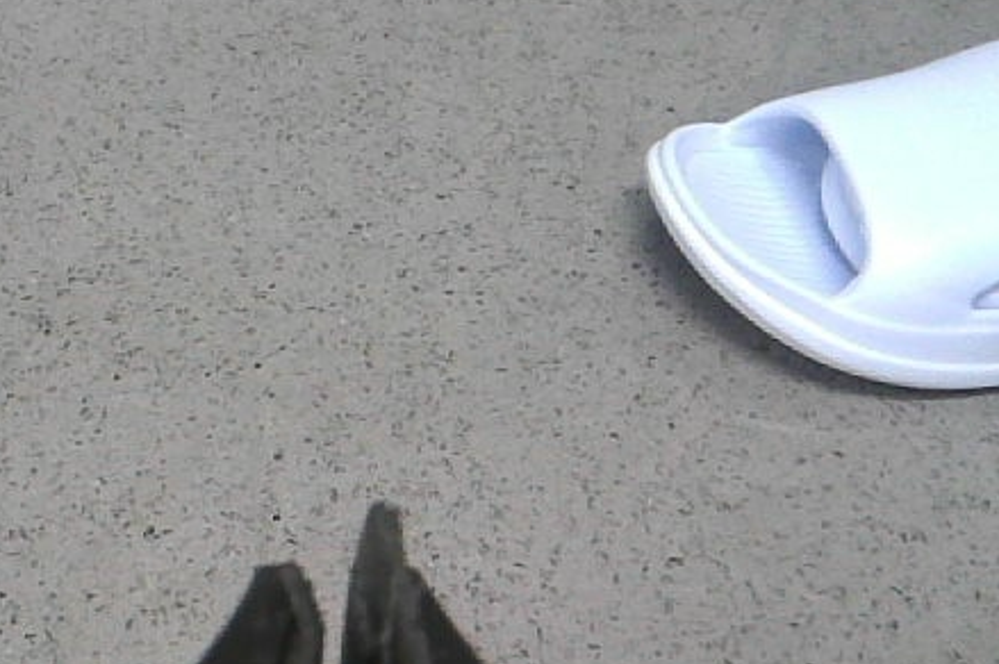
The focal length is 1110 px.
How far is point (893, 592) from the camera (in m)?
0.286
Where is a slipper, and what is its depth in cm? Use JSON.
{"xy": [886, 219], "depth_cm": 31.0}
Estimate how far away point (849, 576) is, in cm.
28.8
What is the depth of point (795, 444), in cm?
31.4
